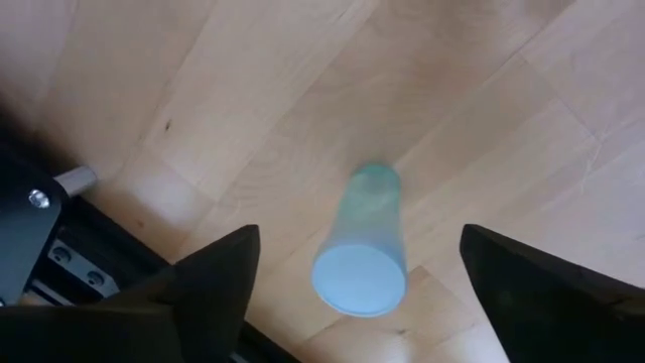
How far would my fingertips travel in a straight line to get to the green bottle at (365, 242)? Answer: 0.024m
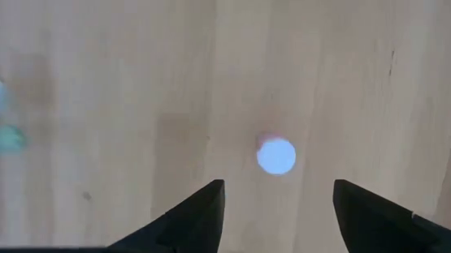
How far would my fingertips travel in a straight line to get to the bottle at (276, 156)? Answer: 0.080m
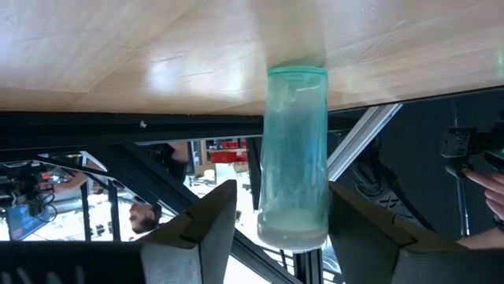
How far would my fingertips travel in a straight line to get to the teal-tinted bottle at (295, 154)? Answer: 0.031m
